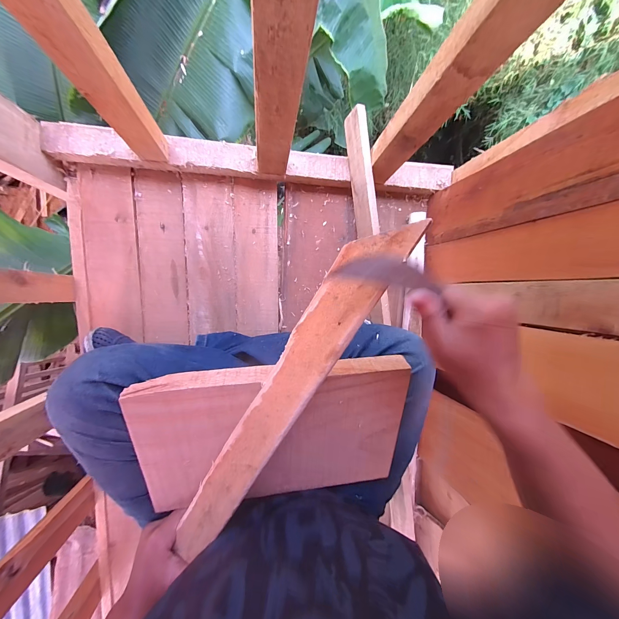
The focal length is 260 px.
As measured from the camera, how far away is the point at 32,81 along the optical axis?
93.8 centimetres

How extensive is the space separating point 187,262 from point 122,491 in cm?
37.2

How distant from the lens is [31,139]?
1.336ft

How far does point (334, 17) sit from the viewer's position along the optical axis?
1.022 m

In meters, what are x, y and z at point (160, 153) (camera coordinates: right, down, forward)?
(-0.244, -0.256, 0.430)

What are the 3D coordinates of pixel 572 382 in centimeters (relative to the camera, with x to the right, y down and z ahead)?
(32.1, 9.0, 32.1)

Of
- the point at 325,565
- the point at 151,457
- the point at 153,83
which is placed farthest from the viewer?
the point at 153,83

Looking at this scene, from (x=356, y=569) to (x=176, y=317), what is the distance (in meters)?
0.471

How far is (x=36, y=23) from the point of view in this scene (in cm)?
22.3

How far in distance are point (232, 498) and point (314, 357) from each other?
195 millimetres

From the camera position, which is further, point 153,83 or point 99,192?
point 153,83

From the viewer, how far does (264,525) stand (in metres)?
0.306

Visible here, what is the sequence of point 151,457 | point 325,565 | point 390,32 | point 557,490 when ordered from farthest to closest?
point 390,32 > point 151,457 > point 325,565 > point 557,490

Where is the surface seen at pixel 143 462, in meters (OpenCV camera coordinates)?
(-0.194, 0.179, 0.307)

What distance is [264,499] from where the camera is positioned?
35.8 centimetres

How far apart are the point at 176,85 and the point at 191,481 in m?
1.254

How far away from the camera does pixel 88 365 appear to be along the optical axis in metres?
0.309

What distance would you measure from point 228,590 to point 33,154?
63.5cm

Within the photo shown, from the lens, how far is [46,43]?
240 millimetres

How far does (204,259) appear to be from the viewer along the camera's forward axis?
0.519 m

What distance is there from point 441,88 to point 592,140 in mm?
178

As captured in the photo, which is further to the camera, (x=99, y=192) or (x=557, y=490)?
(x=99, y=192)

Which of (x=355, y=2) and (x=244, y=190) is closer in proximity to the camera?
(x=244, y=190)
